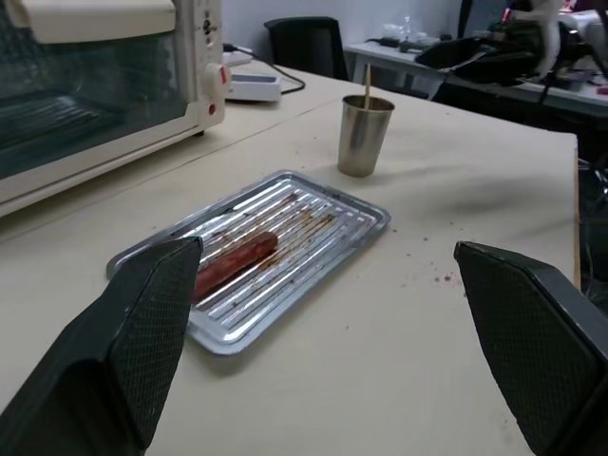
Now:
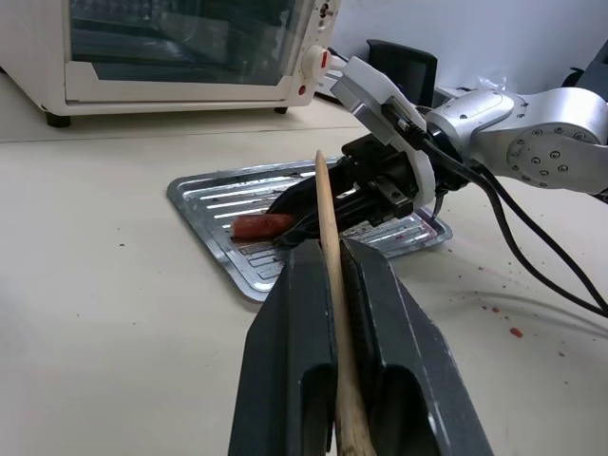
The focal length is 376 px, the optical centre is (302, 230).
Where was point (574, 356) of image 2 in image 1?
hidden
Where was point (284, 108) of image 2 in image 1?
[201, 132]
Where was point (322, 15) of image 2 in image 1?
[207, 32]
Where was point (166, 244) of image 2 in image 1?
hidden
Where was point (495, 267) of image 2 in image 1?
[438, 232]
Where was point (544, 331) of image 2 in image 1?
hidden
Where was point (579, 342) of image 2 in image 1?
hidden
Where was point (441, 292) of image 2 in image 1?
[394, 279]
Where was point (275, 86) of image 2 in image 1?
[184, 116]
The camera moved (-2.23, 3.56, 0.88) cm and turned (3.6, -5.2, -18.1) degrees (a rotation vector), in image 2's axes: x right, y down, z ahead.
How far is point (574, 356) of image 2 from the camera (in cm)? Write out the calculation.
In image 1: hidden, so can't triangulate
Estimated depth ≈ 26.0 cm
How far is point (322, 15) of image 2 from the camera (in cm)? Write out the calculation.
In image 1: (207, 32)
Lens distortion: small
Without the rotation = (207, 32) rotated by (-3.6, 5.2, 18.1) degrees = (304, 49)
Parallax in y = 49 − 15 = 34 px
Pixels from centre = 49 − 230 = -181 px
Depth = (focal length × move down − pixels from centre × move ahead) ÷ parallax = (376 × 3.56 − (-181) × 0.88) ÷ 34 = (1338.56 − (-159.28)) ÷ 34 = 1497.84 ÷ 34 = 44.1 cm
